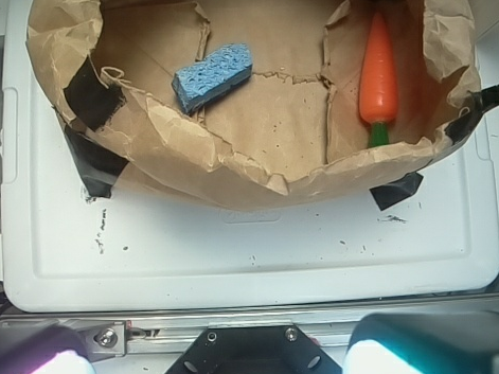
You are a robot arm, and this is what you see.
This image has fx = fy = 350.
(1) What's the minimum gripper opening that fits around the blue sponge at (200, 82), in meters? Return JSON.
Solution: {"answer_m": 0.029}
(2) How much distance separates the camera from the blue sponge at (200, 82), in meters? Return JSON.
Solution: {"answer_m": 0.257}
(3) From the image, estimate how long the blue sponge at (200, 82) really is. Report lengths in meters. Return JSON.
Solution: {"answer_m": 0.066}
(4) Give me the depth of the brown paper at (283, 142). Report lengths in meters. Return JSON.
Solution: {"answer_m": 0.283}
